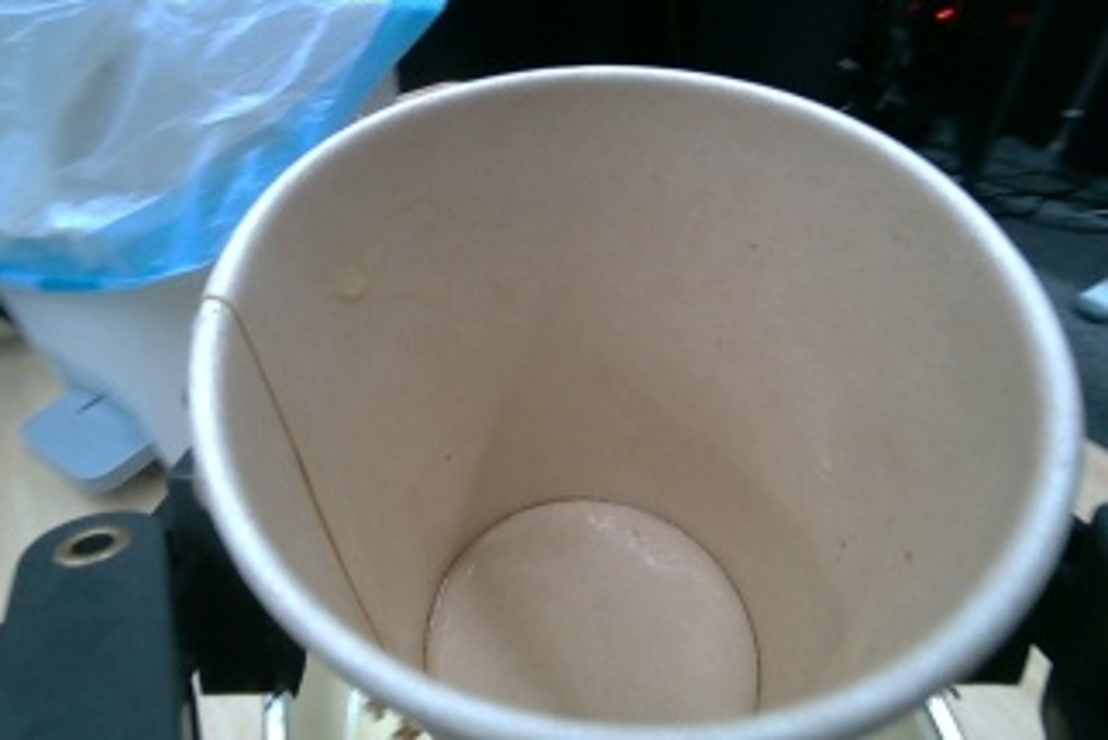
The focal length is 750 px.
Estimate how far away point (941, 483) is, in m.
0.080
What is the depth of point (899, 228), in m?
0.086
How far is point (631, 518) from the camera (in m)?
0.165
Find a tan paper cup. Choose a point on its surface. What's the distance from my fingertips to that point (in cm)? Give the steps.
Where the fingertips would meet: pixel (576, 384), depth ≈ 11.2 cm
Tan paper cup: pixel (634, 383), depth ≈ 14.5 cm
Forward = object depth - fingertip depth = 14.5 - 11.2 = 3.3 cm
Right of the fingertips ≈ 1.4 cm
Down from the fingertips ≈ 0.2 cm
Straight-line distance = sqrt(forward^2 + right^2 + down^2) = sqrt(3.3^2 + 1.4^2 + 0.2^2) = 3.6 cm
